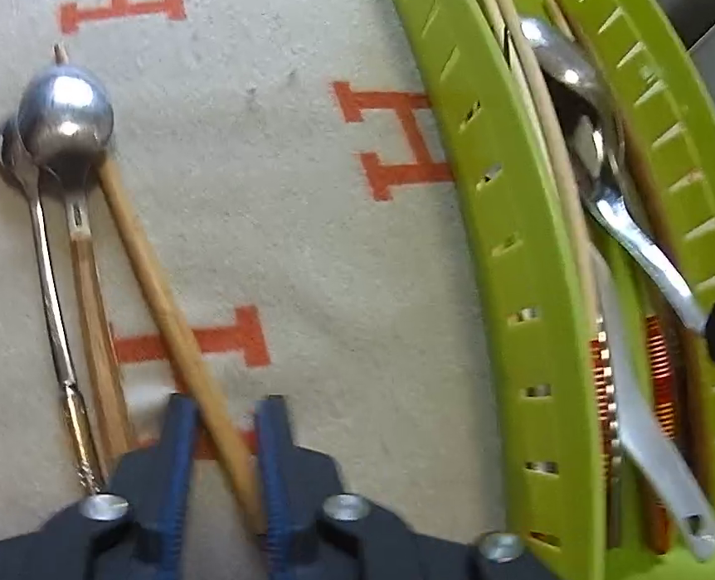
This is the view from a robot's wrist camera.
**Question:** Which one is deeper in the image, pixel (585, 381) or pixel (528, 399)?
**Answer:** Pixel (528, 399)

**Question:** How far from the camera would you say pixel (86, 442) is?
**Answer:** About 112 mm

**Question:** Depth to pixel (3, 28), please.
**Answer:** About 132 mm

